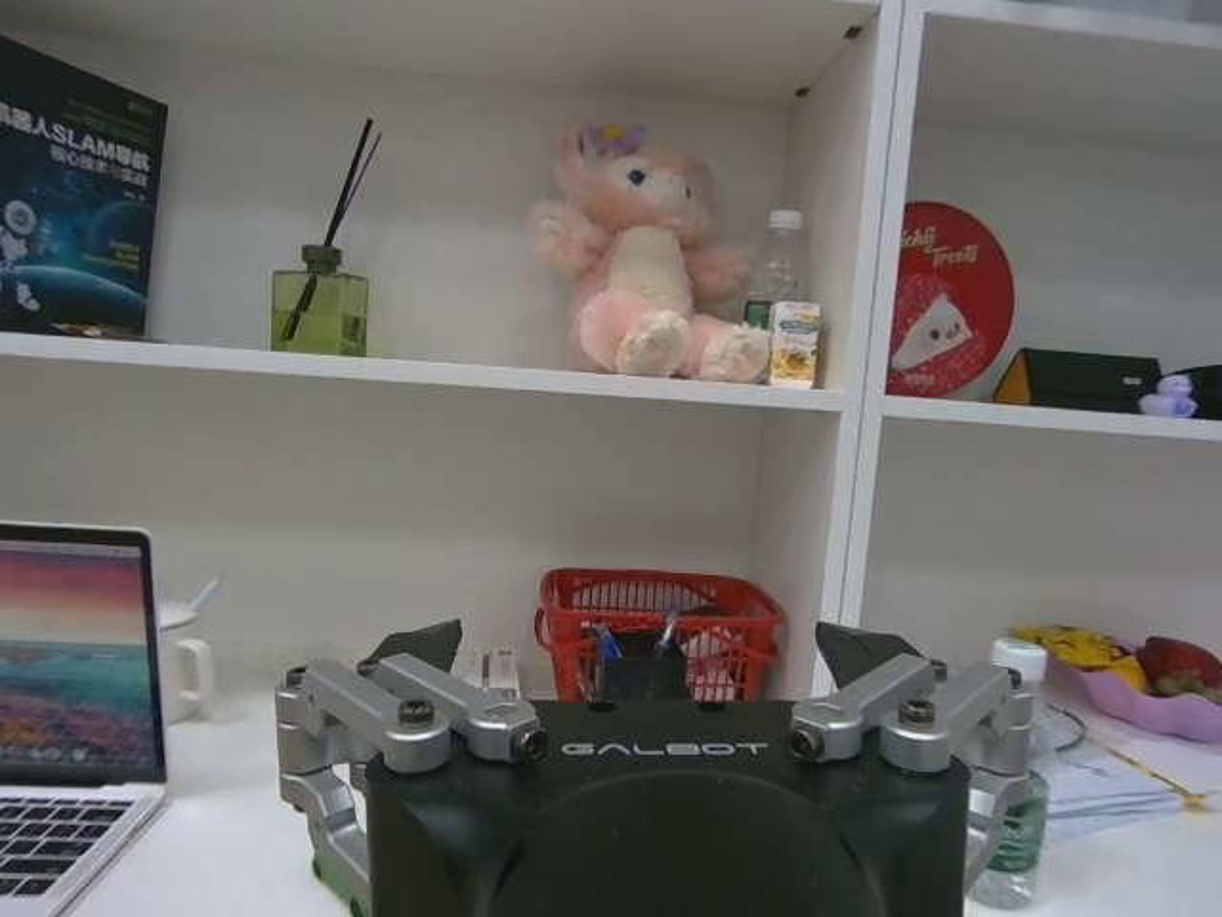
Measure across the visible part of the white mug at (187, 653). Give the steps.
True size ≈ 10.5 cm
Edges: (187, 604), (187, 717)
Size in pixels = 717 - 604 = 113 px
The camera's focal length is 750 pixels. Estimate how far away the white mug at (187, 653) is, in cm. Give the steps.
Distance = focal length · true size / size in pixels = 750 · 10.5 / 113 = 69.7 cm
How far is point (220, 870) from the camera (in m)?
0.49
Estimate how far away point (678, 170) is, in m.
0.75
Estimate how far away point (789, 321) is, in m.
0.69
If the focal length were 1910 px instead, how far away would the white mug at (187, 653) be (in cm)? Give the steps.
Distance = focal length · true size / size in pixels = 1910 · 10.5 / 113 = 177.5 cm
